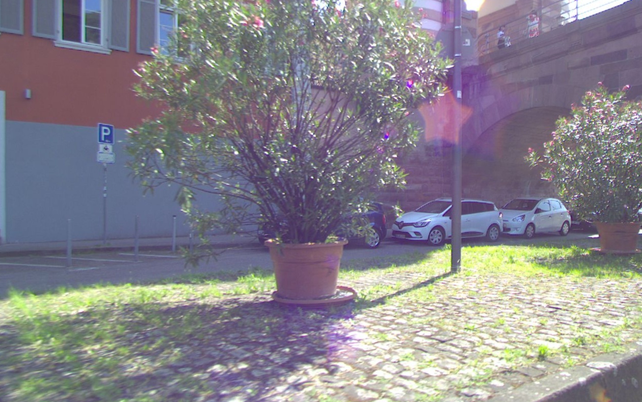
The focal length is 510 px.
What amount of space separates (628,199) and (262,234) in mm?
6881

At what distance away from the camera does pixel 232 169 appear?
530 cm

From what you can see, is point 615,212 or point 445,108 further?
point 445,108

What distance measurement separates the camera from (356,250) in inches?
563

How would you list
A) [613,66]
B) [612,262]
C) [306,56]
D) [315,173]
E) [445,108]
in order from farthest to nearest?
[445,108], [613,66], [612,262], [315,173], [306,56]

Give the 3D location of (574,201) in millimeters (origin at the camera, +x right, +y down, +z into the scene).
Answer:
(4860, 12, 9325)

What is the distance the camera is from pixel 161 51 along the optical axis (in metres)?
4.99

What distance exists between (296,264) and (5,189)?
8204 mm

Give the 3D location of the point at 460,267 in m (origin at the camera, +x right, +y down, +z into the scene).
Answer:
(1.97, 0.89, 6.98)

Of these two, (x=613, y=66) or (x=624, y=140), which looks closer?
(x=624, y=140)

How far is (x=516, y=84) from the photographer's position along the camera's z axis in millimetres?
17794

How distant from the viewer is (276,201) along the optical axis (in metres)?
5.02

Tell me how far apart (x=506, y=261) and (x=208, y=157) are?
5.06 metres

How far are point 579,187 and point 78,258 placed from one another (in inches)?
433

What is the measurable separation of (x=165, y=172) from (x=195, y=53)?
1111 mm

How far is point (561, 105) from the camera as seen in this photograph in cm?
1650

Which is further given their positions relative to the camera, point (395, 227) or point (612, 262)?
point (395, 227)

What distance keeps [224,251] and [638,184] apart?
23.3 feet

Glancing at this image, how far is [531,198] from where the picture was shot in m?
19.0

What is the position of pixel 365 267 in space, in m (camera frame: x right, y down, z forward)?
(0.69, 0.96, 7.62)

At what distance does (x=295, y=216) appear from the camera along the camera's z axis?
15.9ft

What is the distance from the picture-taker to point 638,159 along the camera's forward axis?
8.39 m

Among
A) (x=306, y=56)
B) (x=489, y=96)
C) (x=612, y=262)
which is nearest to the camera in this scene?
(x=306, y=56)
